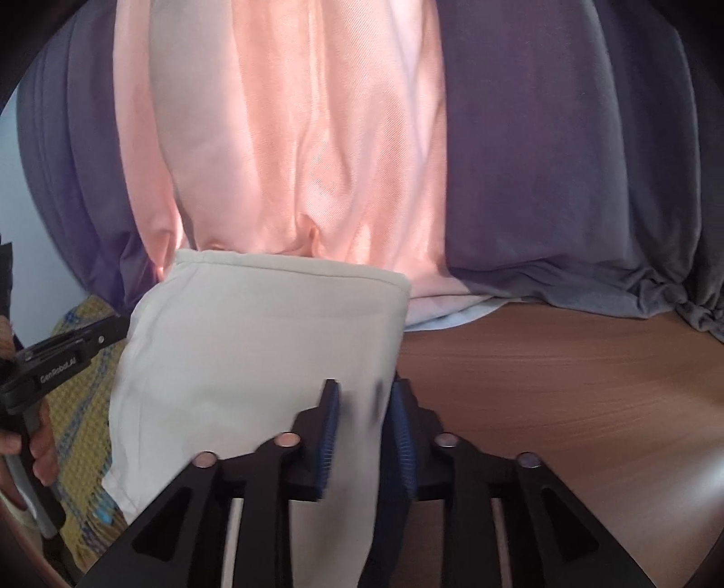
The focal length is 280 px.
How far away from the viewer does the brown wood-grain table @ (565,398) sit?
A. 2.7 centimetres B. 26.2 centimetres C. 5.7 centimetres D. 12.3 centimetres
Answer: B. 26.2 centimetres
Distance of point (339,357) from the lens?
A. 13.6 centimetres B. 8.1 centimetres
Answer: A. 13.6 centimetres
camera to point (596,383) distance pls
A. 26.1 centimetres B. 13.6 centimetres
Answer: A. 26.1 centimetres
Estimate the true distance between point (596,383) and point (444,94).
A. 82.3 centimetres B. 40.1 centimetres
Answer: B. 40.1 centimetres
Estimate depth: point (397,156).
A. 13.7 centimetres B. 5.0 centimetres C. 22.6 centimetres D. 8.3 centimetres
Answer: C. 22.6 centimetres
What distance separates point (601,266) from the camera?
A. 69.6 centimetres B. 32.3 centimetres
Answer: B. 32.3 centimetres
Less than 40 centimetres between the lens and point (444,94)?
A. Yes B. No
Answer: A. Yes
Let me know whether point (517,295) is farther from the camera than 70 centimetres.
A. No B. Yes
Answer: A. No
